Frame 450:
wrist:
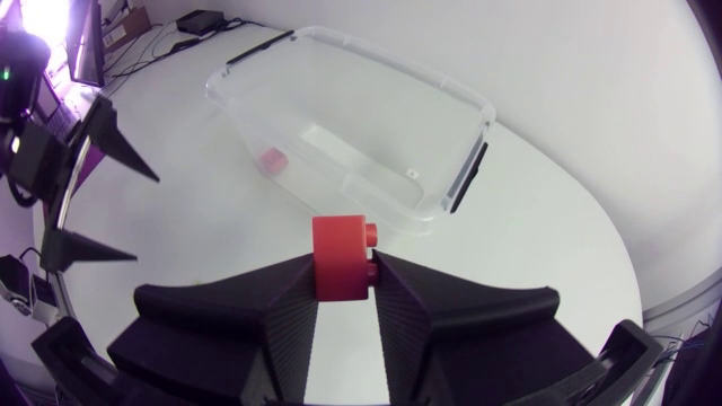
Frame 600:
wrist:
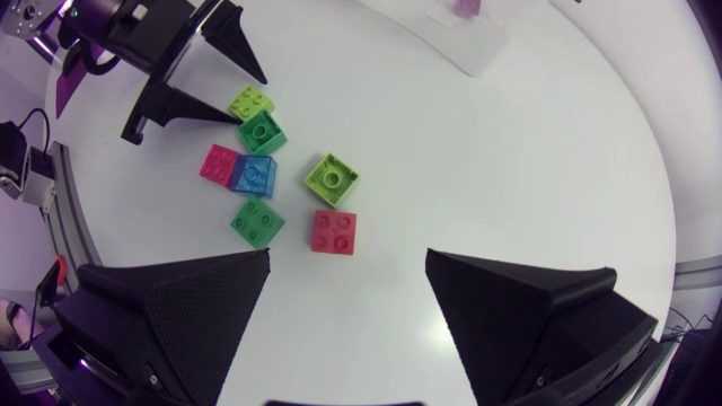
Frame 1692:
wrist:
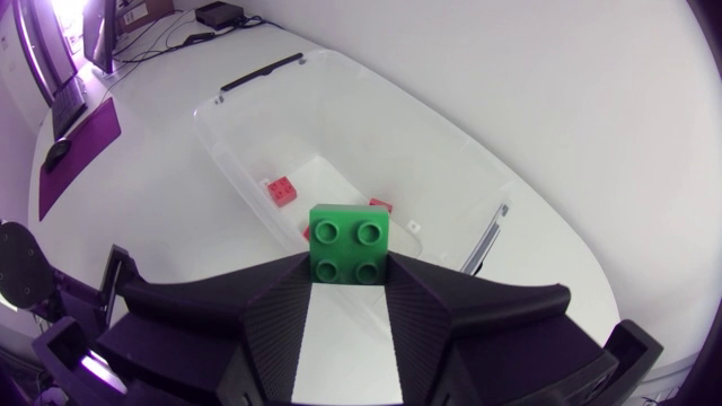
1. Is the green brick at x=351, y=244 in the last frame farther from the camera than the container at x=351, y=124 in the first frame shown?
no
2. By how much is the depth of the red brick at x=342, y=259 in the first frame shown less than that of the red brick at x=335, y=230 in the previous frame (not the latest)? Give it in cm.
9.4 centimetres
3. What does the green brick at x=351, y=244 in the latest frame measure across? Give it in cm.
roughly 3.0 centimetres
